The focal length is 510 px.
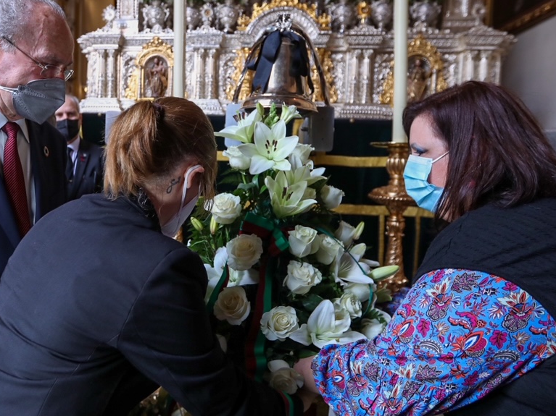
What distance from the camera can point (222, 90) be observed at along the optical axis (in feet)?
14.4

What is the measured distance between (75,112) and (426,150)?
2.60m

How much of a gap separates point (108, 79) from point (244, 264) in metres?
3.59

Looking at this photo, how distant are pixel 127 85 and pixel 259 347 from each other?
362 centimetres

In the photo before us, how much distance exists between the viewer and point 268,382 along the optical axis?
1126 mm

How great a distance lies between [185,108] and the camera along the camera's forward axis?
1084 millimetres

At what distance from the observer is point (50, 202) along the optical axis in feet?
5.13

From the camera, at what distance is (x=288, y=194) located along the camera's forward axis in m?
1.14

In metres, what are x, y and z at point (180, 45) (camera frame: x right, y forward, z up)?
(-0.30, 1.50, 0.50)

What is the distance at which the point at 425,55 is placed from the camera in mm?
4258

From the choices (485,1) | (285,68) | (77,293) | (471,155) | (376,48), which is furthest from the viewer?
(485,1)

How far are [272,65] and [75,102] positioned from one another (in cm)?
203

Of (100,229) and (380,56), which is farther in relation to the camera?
(380,56)

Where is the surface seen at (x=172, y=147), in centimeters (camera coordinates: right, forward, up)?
(-22, 105, 13)

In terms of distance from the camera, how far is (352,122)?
3546mm

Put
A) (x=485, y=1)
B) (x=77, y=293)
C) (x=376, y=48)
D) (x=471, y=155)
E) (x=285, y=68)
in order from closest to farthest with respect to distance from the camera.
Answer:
(x=77, y=293) < (x=471, y=155) < (x=285, y=68) < (x=376, y=48) < (x=485, y=1)

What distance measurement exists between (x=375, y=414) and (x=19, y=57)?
1.31 meters

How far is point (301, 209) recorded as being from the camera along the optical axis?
3.67 feet

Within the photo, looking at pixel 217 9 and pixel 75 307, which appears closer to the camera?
pixel 75 307

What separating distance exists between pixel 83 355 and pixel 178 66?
926 millimetres

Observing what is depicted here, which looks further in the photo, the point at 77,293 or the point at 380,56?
the point at 380,56

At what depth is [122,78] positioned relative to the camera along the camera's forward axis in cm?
422

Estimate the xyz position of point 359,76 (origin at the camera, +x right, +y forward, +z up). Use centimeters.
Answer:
(66, 433, 111)
